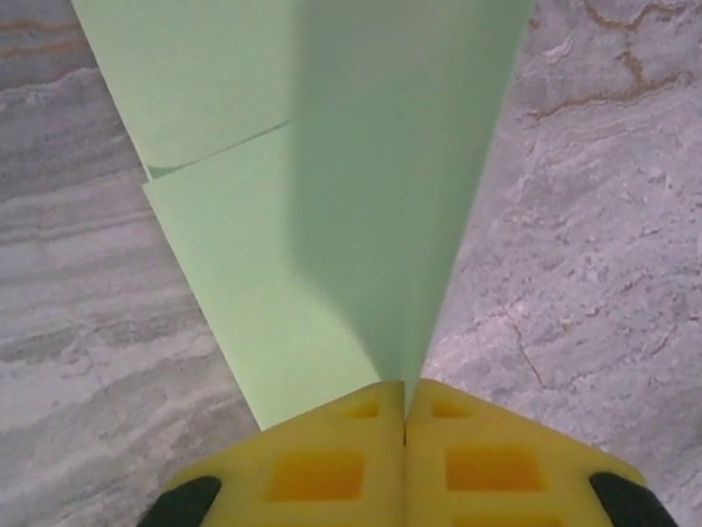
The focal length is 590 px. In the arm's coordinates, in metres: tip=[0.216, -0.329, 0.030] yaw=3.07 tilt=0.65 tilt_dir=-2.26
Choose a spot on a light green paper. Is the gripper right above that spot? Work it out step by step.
Light green paper: pixel (302, 2)
Where the gripper would land: (367, 391)
Offset right in the picture ~ -0.013 m
Offset up in the picture ~ 0.068 m
Picture right, in the arm's axes = (cos(yaw), sin(yaw)) = (cos(3.07), sin(3.07)) = (-0.997, 0.072)
Picture up, in the arm's axes = (-sin(yaw), cos(yaw)) = (-0.072, -0.997)
Move = offset right * picture right + offset up * picture up = -0.013 * (-0.997, 0.072) + 0.068 * (-0.072, -0.997) = (0.008, -0.069) m
Goal = tip + move = (0.216, -0.329) + (0.008, -0.069) = (0.224, -0.398) m
Distance to move = sqrt(0.008**2 + (-0.069)**2) = 0.069 m
Lined up (within 0.02 m)? 0.069 >= 0.02, so no
